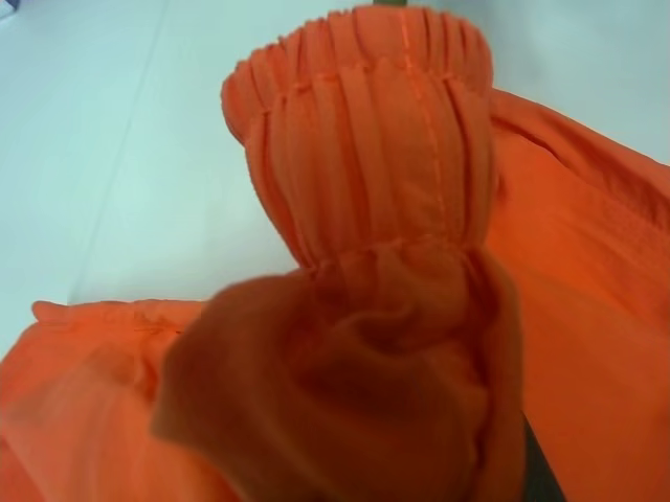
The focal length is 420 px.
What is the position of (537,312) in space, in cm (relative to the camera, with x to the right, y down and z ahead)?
(8.6, 2.5, 17.3)

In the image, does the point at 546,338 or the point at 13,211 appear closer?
the point at 546,338

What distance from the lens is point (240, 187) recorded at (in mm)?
255

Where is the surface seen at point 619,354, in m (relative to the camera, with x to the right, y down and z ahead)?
(0.112, 0.040, 0.160)

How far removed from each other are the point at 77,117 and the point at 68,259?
0.14 m

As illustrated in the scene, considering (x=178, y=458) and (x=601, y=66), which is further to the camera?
(x=601, y=66)

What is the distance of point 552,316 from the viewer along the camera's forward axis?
171 mm

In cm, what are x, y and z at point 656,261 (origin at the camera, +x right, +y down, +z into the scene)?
(13.2, 0.4, 16.6)

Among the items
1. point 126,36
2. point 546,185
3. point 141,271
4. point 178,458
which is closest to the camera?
point 178,458

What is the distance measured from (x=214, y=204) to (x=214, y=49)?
146mm

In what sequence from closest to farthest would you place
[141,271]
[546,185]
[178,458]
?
1. [178,458]
2. [546,185]
3. [141,271]

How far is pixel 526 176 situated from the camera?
194mm

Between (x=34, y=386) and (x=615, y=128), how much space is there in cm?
29.7

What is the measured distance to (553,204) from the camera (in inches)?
7.34

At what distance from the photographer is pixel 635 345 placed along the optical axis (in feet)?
0.53

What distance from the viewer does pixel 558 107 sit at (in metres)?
0.21

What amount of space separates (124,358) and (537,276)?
0.608ft

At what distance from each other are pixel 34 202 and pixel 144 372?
22.4 cm

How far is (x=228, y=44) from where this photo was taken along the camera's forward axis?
0.32 m

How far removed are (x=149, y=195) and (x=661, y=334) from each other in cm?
28.7

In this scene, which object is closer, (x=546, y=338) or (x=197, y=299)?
(x=546, y=338)

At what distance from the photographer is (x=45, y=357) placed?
0.640ft

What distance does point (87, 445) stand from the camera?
15.6 centimetres
